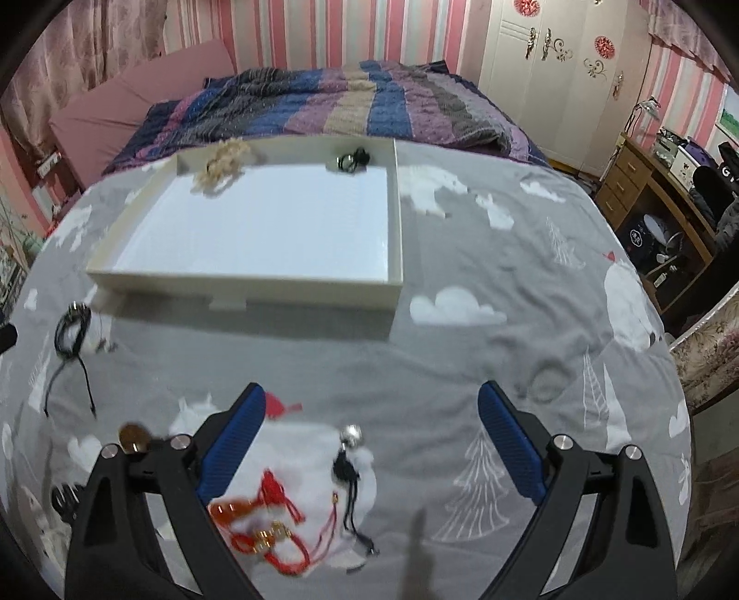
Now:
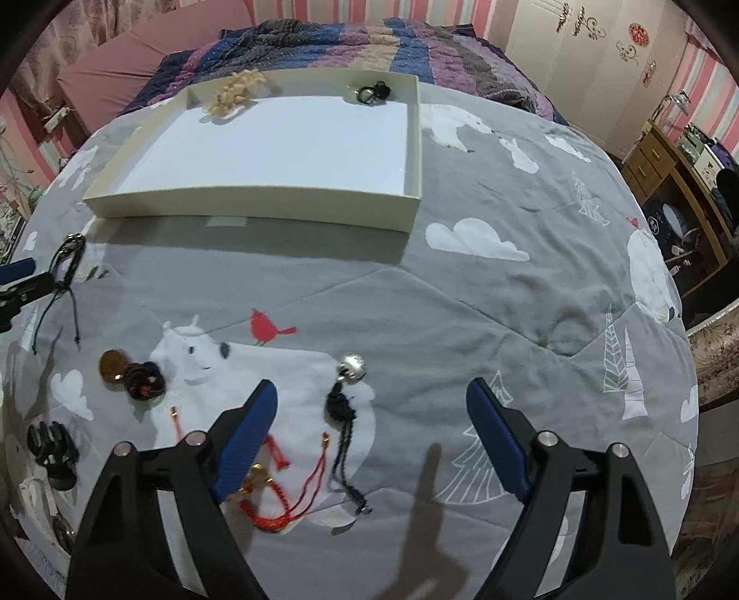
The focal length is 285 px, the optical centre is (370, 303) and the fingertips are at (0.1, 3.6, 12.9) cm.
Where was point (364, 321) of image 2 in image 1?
[360, 395]
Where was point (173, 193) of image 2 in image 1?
[174, 278]
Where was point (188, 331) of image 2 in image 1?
[203, 408]
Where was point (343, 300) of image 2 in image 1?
[342, 378]
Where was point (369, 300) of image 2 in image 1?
[363, 377]
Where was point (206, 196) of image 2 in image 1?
[206, 283]
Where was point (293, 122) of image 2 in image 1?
[280, 196]
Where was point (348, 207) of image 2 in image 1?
[338, 294]
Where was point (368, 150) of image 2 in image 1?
[352, 227]
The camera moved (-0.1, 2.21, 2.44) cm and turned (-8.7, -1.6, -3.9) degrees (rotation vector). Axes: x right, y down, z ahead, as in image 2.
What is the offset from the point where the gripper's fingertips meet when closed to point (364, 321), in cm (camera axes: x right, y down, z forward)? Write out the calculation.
Match in image 1: (360, 395)
Lens distortion: too large to triangulate
Estimated depth ~ 16.4 cm
Right of the camera = (x - centre x) * depth / focal length = (364 - 370) * 16.4 / 285 = -0.3 cm
Down from the camera = (y - centre y) * depth / focal length = (321 - 303) * 16.4 / 285 = 1.0 cm
From the fingertips = (right, down, depth) - fingertips = (-0.3, 1.0, 16.4) - (0.1, 3.6, 12.9) = (-0.4, -2.6, 3.5) cm
If I closed now, would that point be between the fingertips? no
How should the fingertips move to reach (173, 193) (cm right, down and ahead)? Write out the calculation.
Match in image 1: (174, 278)
Lens distortion: too large to triangulate
Estimated depth ~ 16.2 cm
Right of the camera ~ -14.5 cm
Down from the camera ~ -8.2 cm
From the fingertips = (right, down, depth) - fingertips = (-14.5, -8.2, 16.2) - (0.1, 3.6, 12.9) = (-14.6, -11.8, 3.3) cm
If I closed now, would that point be between the fingertips? no
